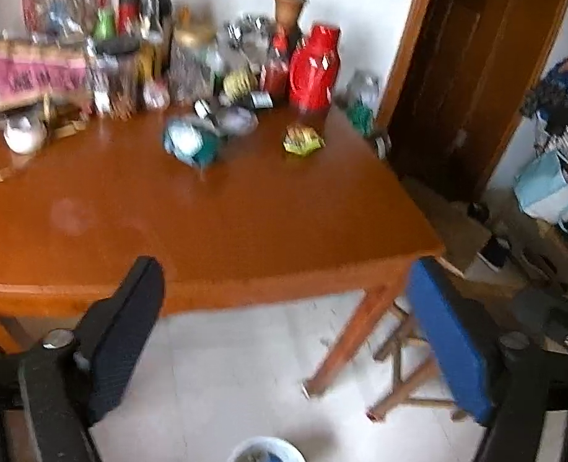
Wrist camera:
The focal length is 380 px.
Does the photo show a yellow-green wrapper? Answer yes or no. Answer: yes
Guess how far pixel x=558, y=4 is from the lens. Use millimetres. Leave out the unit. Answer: 1079
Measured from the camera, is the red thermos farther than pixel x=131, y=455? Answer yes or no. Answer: no
